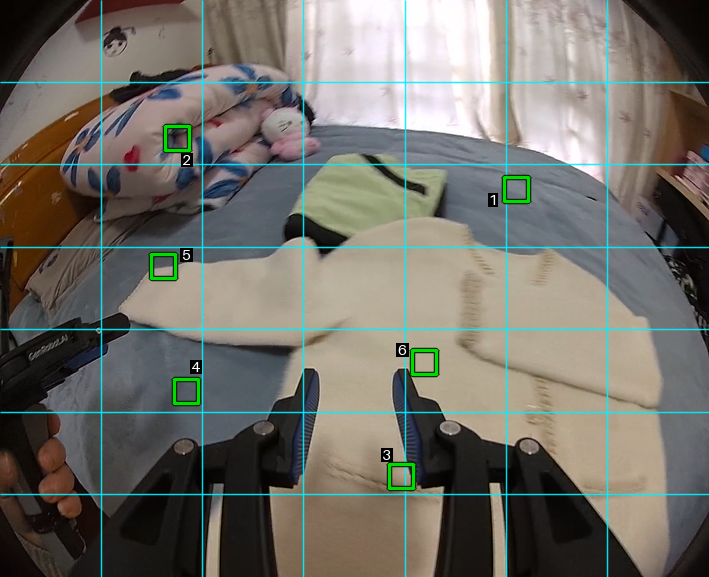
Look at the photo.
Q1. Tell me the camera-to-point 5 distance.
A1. I'd estimate 450 millimeters.

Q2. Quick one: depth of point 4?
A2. 264 millimeters, roughly.

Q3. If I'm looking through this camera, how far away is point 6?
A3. Roughly 281 millimeters from the viewpoint.

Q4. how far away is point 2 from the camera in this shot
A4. About 437 millimeters.

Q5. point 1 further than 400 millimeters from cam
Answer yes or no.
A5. yes

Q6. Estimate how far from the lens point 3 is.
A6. About 197 millimeters from the camera.

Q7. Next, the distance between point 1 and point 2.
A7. About 864 millimeters apart.

